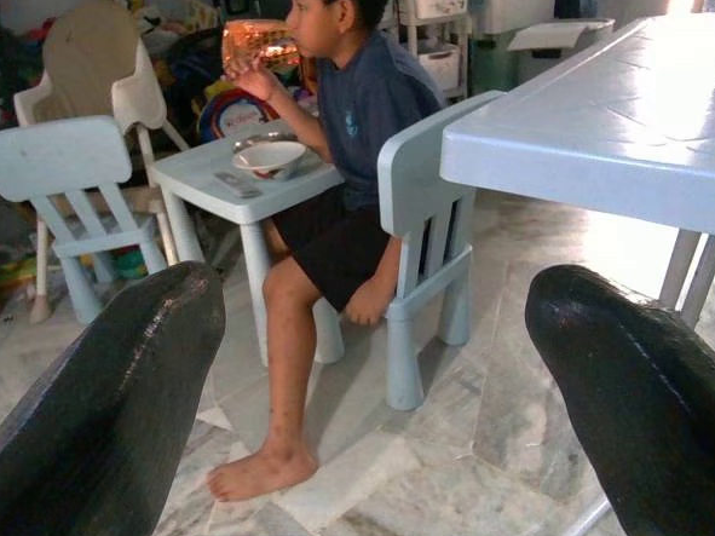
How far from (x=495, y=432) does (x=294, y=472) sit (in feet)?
1.397

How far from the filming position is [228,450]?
3.507 feet

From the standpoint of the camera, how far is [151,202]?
141.5 centimetres

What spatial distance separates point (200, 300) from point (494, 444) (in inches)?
41.62

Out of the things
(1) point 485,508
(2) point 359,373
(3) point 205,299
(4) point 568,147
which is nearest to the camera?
(3) point 205,299

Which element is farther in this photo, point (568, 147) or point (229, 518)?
point (229, 518)

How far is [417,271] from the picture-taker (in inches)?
39.82

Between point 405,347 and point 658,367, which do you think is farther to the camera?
point 405,347

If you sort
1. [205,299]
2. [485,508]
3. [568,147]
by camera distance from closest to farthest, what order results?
[205,299] → [568,147] → [485,508]

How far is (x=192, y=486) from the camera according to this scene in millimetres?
1005

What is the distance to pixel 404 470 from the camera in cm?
99.7

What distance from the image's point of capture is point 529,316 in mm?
105

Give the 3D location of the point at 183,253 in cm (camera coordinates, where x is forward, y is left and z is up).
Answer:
(143.4, 51.0, 4.3)

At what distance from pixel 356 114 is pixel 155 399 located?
915mm

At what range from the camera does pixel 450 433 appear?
1.060 m

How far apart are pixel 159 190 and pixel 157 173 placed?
0.175 metres

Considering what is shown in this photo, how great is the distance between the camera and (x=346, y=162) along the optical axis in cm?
102.4

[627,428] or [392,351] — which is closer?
[627,428]

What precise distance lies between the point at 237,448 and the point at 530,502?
23.61 inches

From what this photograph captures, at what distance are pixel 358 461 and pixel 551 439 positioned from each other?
1.312 feet

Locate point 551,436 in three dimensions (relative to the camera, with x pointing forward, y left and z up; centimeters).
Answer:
(103.8, -40.3, -35.0)

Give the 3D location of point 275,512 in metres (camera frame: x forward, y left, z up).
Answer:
(0.943, 0.157, -0.465)

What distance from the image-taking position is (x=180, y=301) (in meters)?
0.079
